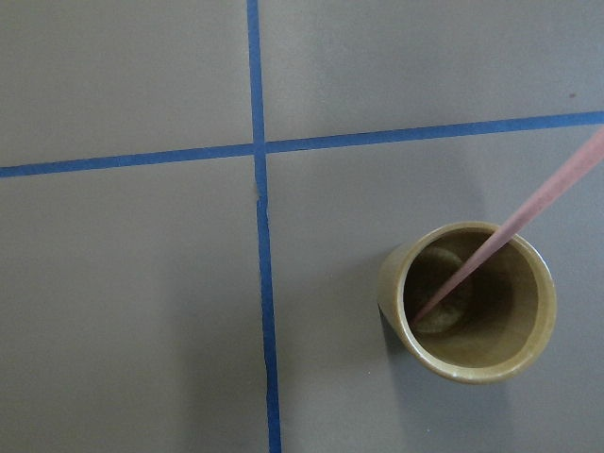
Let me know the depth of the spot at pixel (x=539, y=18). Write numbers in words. Thirty-seven centimetres
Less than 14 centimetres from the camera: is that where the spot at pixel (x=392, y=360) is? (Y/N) N
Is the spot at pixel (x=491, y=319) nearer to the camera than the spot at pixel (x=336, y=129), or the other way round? The spot at pixel (x=491, y=319)
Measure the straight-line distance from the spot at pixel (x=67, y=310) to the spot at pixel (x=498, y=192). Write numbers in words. Thirty-eight centimetres
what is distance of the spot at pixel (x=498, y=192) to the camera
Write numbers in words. Thirty-six centimetres
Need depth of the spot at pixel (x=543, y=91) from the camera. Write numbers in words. Thirty-six centimetres
